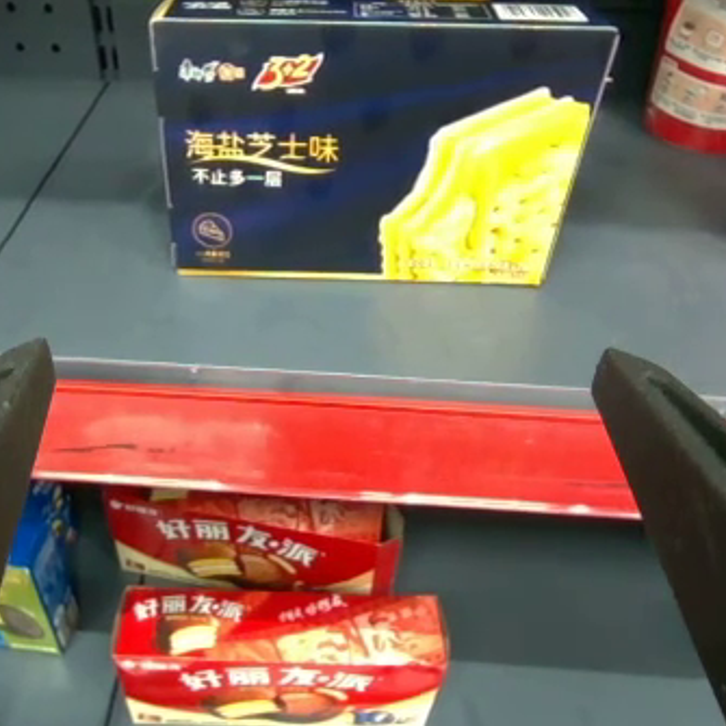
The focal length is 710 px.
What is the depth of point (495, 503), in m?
0.277
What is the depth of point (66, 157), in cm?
39.8
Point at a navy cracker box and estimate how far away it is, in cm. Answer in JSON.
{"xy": [380, 139], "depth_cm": 27.9}
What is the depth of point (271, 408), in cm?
27.0
